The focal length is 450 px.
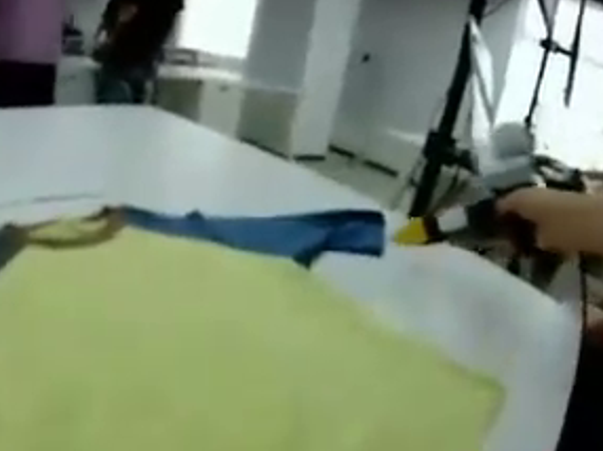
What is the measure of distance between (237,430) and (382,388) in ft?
0.414

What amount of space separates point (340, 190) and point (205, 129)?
16.01 inches

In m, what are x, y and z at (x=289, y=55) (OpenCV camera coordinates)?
(-0.053, -1.765, 4.456)

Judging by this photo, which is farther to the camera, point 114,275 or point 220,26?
point 220,26

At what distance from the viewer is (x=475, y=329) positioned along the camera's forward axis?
0.452 m

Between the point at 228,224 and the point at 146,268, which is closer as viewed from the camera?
the point at 146,268

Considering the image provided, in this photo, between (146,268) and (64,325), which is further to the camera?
(146,268)

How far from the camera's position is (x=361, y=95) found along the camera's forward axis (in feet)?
17.267

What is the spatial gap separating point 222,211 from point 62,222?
210 mm

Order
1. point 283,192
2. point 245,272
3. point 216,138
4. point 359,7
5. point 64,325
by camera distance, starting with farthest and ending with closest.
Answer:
1. point 359,7
2. point 216,138
3. point 283,192
4. point 245,272
5. point 64,325

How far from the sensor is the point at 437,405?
1.035 ft

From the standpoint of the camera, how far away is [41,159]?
0.590 meters

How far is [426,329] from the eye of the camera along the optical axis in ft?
1.390

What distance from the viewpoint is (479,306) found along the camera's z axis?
515 mm

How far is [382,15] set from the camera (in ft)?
16.326

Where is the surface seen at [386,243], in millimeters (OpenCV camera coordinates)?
(121, 23, 625)

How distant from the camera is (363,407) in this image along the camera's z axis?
0.959 ft

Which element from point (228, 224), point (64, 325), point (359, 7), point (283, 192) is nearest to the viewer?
point (64, 325)

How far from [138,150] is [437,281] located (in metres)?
0.532

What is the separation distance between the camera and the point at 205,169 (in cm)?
72.0

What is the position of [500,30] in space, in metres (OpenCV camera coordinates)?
(2.264, -2.106, 4.202)

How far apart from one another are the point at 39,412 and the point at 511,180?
46.9 centimetres

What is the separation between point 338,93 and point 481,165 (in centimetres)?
464.4
